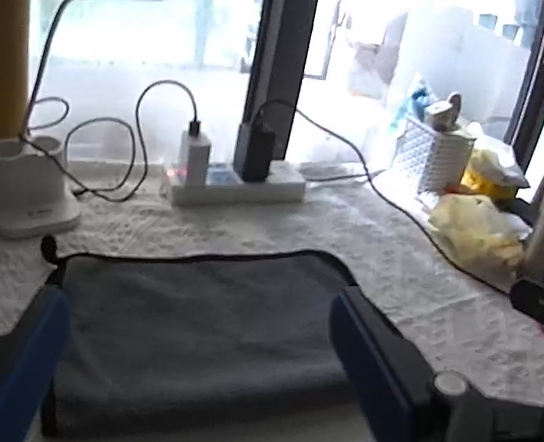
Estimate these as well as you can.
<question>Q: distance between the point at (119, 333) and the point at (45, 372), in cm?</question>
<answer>Straight line: 25.5 centimeters.</answer>
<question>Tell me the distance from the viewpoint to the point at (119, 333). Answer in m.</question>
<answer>About 0.330 meters from the camera.</answer>
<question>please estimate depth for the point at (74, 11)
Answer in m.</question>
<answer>About 0.541 meters from the camera.</answer>
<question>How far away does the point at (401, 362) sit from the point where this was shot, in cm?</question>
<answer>Looks like 8.9 centimeters.</answer>
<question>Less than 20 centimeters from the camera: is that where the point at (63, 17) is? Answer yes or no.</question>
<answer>No.</answer>
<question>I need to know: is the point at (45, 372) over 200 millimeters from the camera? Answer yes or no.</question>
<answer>No.</answer>
